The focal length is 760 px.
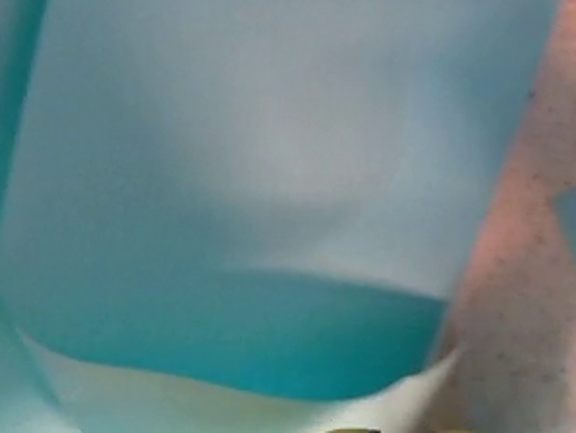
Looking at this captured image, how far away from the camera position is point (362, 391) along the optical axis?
0.14m

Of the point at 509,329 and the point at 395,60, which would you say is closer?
the point at 395,60

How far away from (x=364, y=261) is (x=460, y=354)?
0.139 ft

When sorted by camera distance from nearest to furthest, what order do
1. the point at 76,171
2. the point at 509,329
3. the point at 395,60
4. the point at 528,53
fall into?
1. the point at 76,171
2. the point at 395,60
3. the point at 528,53
4. the point at 509,329

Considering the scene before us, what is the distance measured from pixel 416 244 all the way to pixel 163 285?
5.2 centimetres

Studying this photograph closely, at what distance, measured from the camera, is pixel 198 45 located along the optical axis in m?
0.10

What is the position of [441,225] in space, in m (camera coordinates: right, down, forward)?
(0.030, 0.002, 0.144)

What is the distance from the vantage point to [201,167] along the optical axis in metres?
0.11

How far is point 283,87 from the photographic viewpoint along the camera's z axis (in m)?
0.11

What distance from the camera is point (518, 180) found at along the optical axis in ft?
0.51

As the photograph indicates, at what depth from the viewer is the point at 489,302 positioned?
0.531 ft

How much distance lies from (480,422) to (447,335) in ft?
0.10

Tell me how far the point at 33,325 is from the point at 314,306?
0.05m

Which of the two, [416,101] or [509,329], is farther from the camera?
[509,329]

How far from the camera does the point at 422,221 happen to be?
13.9cm

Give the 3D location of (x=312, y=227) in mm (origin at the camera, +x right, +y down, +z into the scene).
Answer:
(4, 2, 123)

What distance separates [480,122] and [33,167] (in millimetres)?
84

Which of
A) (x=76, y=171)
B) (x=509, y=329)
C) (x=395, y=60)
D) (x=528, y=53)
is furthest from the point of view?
(x=509, y=329)

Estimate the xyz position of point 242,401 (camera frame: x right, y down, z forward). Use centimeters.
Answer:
(-0.7, 3.0, 12.4)

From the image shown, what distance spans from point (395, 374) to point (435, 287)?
19 millimetres

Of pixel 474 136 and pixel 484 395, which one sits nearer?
pixel 474 136

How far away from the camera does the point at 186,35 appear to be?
0.326 ft

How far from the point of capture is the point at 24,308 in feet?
0.32
